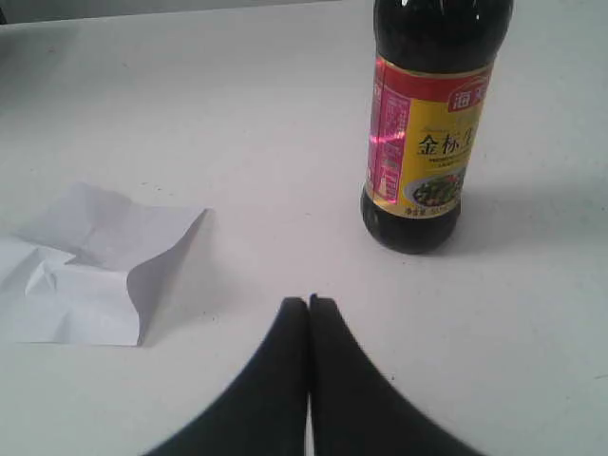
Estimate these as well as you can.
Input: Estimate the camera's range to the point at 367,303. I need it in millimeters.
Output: 290 millimeters.
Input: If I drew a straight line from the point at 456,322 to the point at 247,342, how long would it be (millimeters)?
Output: 124 millimeters.
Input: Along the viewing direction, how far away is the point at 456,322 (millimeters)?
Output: 279 millimeters.
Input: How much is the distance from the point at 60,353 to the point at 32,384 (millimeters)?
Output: 20 millimeters.
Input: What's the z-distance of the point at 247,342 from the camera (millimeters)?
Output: 274 millimeters.
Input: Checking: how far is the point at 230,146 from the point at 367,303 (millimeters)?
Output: 200 millimeters.
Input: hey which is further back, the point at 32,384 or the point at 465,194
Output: The point at 465,194.
